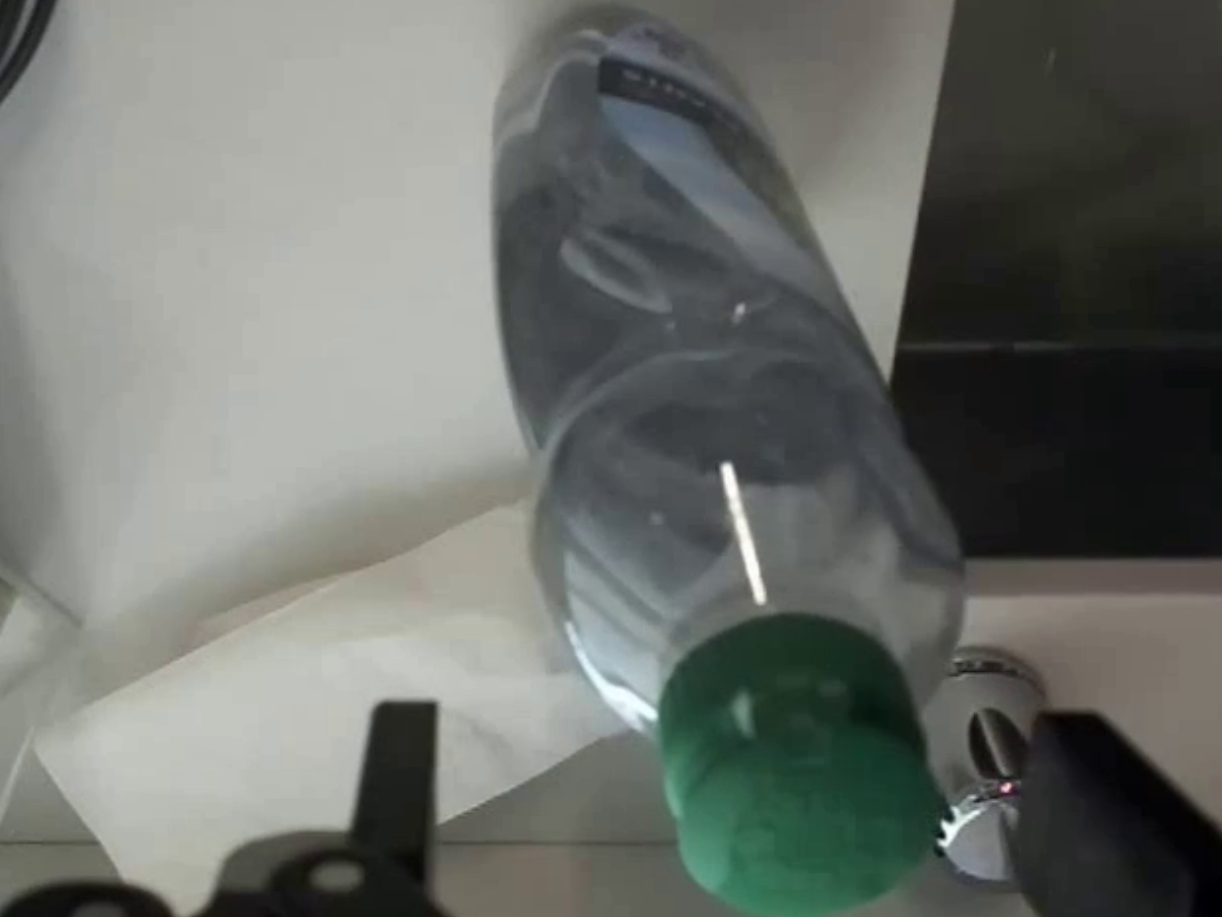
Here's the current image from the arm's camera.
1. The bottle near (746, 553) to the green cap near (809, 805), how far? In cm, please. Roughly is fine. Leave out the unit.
4
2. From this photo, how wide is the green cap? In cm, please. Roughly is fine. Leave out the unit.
3
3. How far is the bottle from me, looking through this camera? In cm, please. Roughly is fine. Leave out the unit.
17
